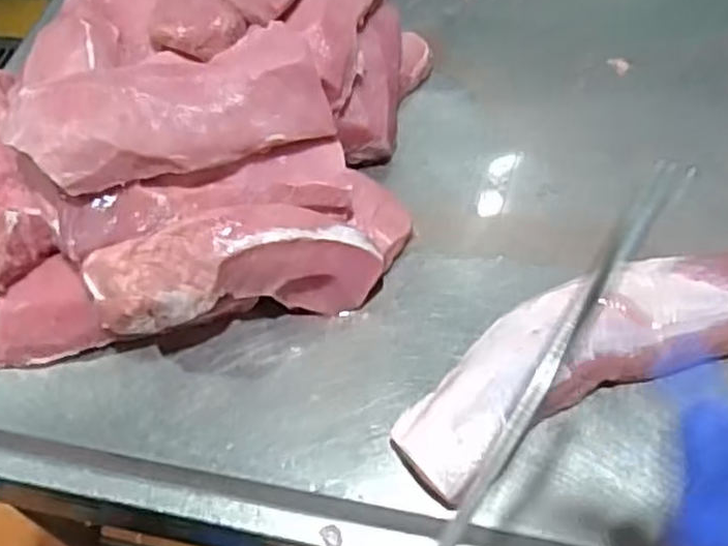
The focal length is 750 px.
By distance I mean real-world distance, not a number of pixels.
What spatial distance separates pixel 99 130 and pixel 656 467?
0.58 meters

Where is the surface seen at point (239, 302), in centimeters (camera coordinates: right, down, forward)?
(-12.6, 3.0, 75.5)

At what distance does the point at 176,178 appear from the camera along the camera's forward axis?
2.418 feet

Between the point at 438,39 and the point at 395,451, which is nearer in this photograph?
the point at 395,451

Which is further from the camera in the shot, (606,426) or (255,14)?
(255,14)

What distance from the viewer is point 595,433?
0.69m

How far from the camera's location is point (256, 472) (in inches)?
26.52

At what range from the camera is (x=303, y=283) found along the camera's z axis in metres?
0.74

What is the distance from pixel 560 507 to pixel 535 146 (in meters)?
0.43

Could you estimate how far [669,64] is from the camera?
0.94 meters

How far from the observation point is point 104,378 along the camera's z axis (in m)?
0.75

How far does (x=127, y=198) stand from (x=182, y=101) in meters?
0.11

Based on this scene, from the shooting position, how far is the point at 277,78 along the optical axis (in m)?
0.72

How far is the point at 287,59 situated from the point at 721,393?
1.674ft

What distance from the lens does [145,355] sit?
76.0cm

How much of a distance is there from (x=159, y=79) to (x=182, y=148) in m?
0.07

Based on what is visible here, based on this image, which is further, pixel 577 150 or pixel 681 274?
pixel 577 150

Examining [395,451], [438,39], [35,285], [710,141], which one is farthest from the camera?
[438,39]

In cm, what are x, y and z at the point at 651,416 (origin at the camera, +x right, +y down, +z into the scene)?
(26.3, 13.1, 68.6)

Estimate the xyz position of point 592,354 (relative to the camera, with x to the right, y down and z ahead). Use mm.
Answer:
(205, 73, 677)

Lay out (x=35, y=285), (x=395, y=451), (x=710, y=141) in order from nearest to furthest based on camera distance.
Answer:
1. (x=395, y=451)
2. (x=35, y=285)
3. (x=710, y=141)

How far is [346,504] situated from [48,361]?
33.3 cm

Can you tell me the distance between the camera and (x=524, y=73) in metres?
0.96
